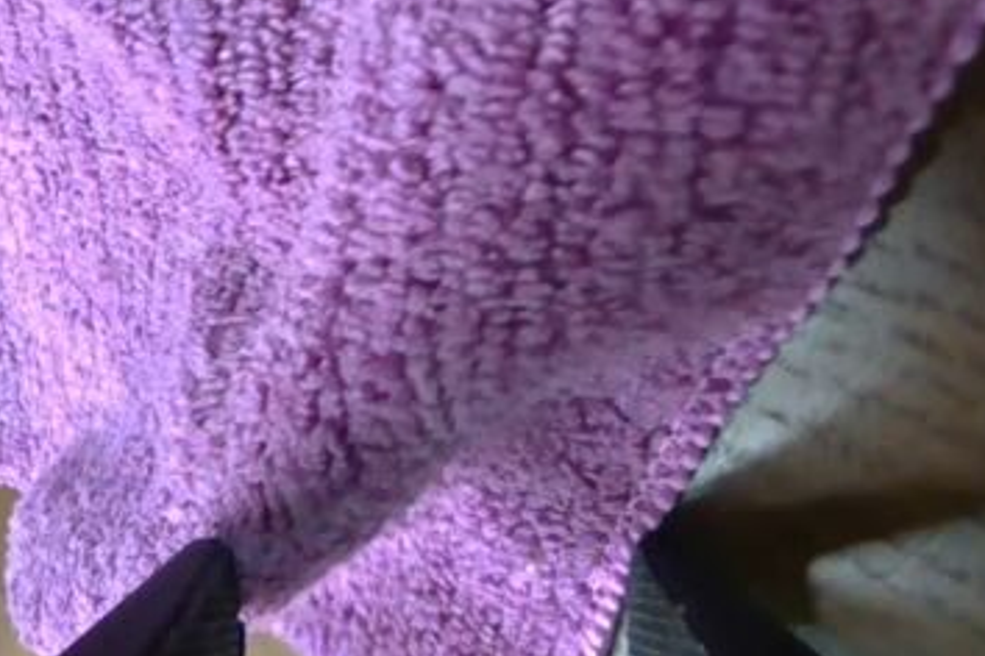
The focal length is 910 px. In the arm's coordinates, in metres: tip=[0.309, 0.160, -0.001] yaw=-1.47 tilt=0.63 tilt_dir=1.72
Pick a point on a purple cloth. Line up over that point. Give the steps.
Purple cloth: pixel (218, 304)
Spot straight below the gripper: (483, 547)
Gap right in the image ≈ -0.041 m
Gap up in the image ≈ 0.018 m
Image right, in the arm's axes = (cos(yaw), sin(yaw)) = (cos(-1.47), sin(-1.47)) = (0.101, -0.995)
Image up, in the arm's axes = (-sin(yaw), cos(yaw)) = (0.995, 0.101)
Move = gap right * image right + gap up * image up = -0.041 * (0.101, -0.995) + 0.018 * (0.995, 0.101) = (0.014, 0.043) m
Target = tip + move = (0.309, 0.160) + (0.014, 0.043) = (0.323, 0.203) m
Length of the move = sqrt(0.014^2 + 0.043^2) = 0.045 m
Lined up before moving (within 0.02 m)? 0.045 >= 0.02, so no
